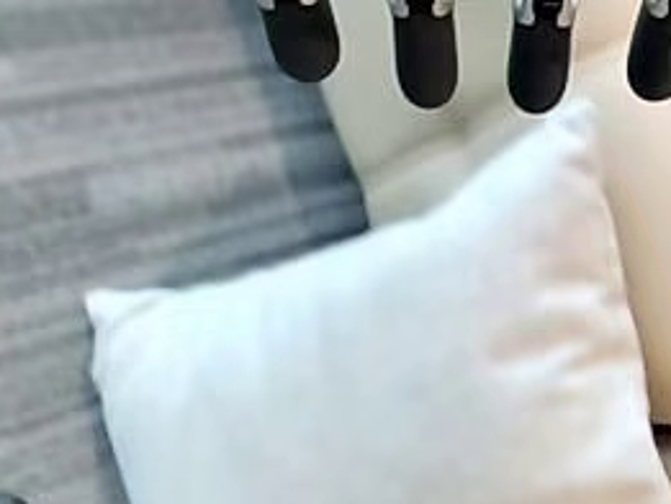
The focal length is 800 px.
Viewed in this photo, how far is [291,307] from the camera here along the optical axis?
447 mm

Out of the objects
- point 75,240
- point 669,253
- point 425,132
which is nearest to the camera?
point 669,253

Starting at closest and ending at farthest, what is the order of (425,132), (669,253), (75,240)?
(669,253), (425,132), (75,240)

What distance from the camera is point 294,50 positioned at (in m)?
0.186

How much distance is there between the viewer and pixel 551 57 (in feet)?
0.596

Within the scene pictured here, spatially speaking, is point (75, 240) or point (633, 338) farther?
point (75, 240)

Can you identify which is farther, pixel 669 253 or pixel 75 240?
pixel 75 240

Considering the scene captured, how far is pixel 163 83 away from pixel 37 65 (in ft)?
0.284

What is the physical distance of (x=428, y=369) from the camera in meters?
0.383

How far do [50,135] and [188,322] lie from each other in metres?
0.208

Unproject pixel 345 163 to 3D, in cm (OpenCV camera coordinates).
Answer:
(1.0, -7.9, 71.8)

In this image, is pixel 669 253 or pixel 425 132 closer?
pixel 669 253

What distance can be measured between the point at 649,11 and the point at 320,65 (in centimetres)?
7.7

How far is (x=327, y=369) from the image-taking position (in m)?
0.421

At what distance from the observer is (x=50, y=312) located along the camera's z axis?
0.616 metres

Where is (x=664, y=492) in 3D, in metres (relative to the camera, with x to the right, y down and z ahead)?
(0.157, 0.116, 0.367)

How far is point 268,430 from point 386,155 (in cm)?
20.9

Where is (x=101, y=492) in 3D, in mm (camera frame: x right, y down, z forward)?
(-160, 168, 607)

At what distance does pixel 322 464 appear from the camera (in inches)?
16.87

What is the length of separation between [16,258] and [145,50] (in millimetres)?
188

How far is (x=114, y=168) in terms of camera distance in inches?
25.55

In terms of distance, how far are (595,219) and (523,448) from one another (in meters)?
0.113

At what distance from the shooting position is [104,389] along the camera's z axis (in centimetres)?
57.8
